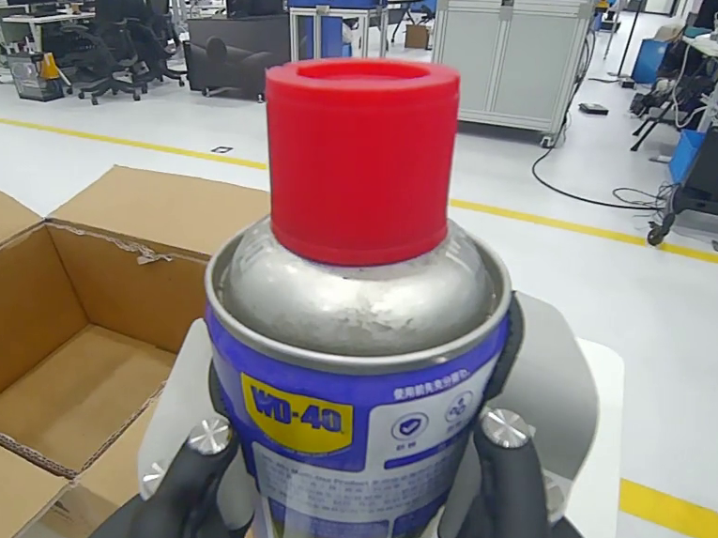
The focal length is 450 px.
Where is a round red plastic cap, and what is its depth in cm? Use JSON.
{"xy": [360, 156], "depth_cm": 6.8}
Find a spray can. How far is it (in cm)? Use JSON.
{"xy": [357, 316], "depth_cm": 7.5}
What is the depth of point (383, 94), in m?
0.063
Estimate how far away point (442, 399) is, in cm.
8.2
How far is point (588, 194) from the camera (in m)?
2.497
